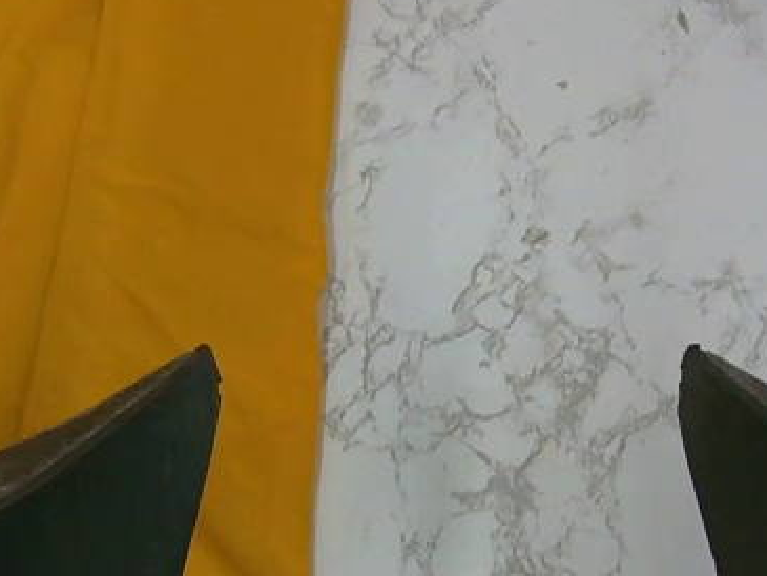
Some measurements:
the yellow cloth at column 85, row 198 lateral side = left
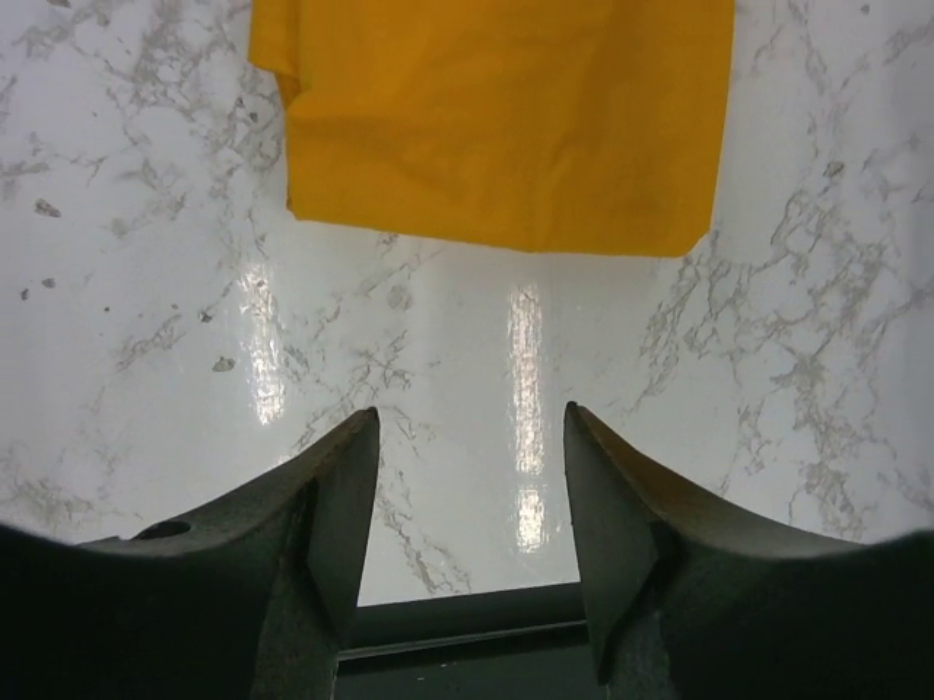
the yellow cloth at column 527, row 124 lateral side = right
